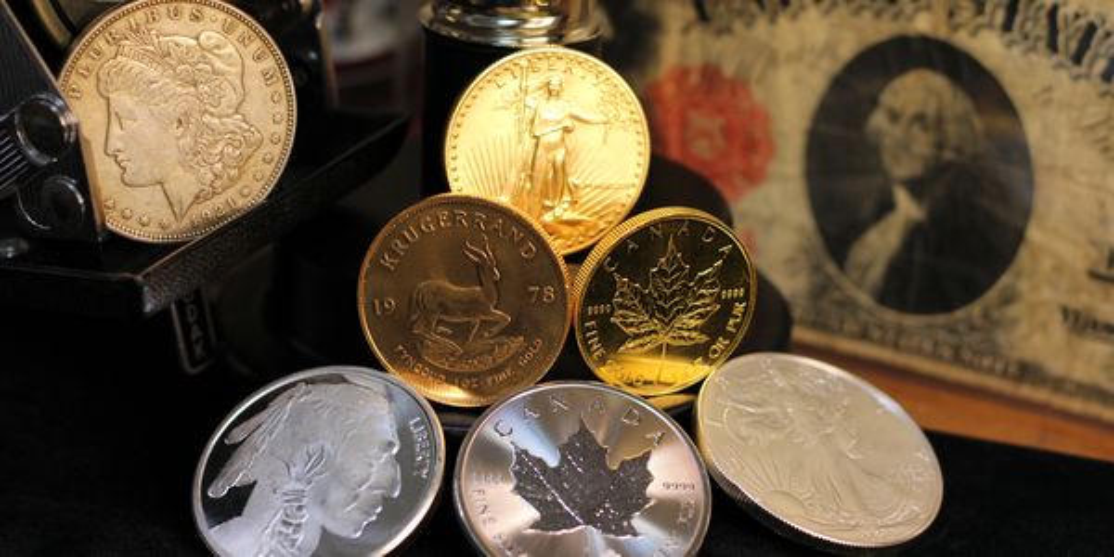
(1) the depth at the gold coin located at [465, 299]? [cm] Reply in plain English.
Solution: Around 22.4 cm.
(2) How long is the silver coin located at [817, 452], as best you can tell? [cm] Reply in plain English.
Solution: 4.0 cm end to end.
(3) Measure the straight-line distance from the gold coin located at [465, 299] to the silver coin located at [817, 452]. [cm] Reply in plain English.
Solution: I'd say 5.8 cm.
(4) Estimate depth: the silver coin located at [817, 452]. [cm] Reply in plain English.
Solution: It's 22.6 cm away.
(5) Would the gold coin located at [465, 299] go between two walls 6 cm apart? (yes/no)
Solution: yes
